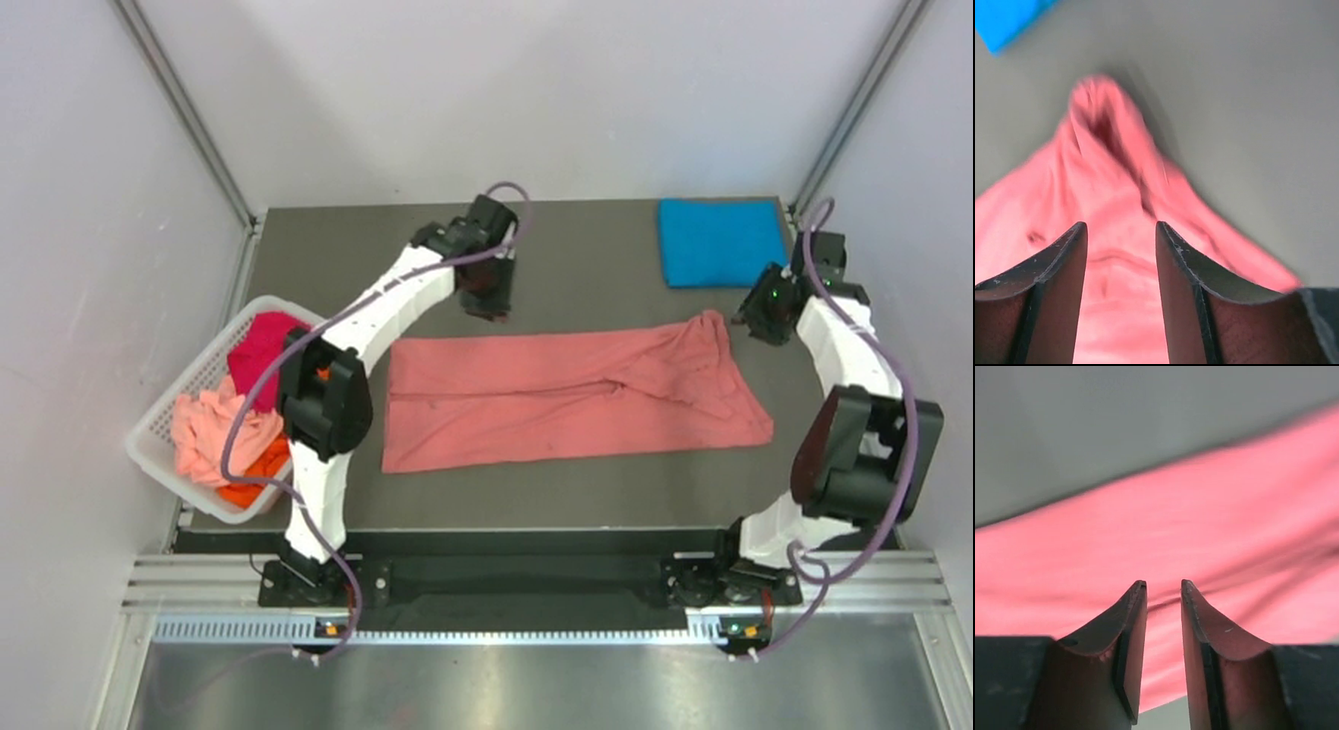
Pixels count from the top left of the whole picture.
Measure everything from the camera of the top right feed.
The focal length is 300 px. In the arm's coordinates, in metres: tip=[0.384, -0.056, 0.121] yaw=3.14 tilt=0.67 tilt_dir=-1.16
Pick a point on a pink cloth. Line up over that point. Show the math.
Pink cloth: at (1113, 174)
Going straight down, the gripper lands at: (1157, 182)
Offset right in the image ≈ -0.032 m
Offset up in the image ≈ 0.006 m
Image right, in the arm's axes = (cos(yaw), sin(yaw)) = (cos(3.14), sin(3.14)) = (-1.000, 0.002)
Image up, in the arm's axes = (-sin(yaw), cos(yaw)) = (-0.002, -1.000)
Move = offset right · image right + offset up · image up = -0.032 · (-1.000, 0.002) + 0.006 · (-0.002, -1.000) = (0.032, -0.006) m
Goal = tip + move = (0.384, -0.056) + (0.032, -0.006) = (0.416, -0.062) m
Length of the move = √(0.032² + (-0.006)²) = 0.033 m
Lined up to begin with (within 0.02 m)? 0.033 ≥ 0.02, so no
